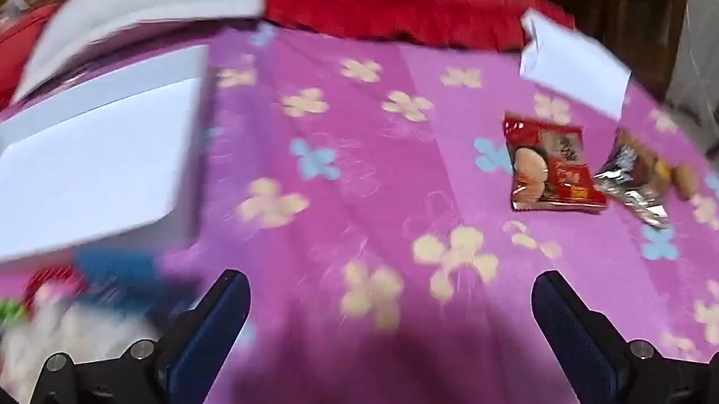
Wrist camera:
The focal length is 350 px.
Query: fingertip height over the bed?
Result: roughly 2.1in
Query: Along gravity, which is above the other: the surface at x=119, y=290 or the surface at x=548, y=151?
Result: the surface at x=119, y=290
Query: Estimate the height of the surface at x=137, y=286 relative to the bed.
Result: roughly 1.4in
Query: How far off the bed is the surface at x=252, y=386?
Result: roughly 0.0in
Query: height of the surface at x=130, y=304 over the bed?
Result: roughly 1.3in
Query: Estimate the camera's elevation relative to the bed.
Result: roughly 6.9in
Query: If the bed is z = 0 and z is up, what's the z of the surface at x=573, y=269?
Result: roughly 0.0in
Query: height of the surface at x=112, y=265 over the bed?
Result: roughly 1.6in
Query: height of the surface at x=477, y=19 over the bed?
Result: roughly 1.2in
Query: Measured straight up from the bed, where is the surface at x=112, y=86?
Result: roughly 0.7in
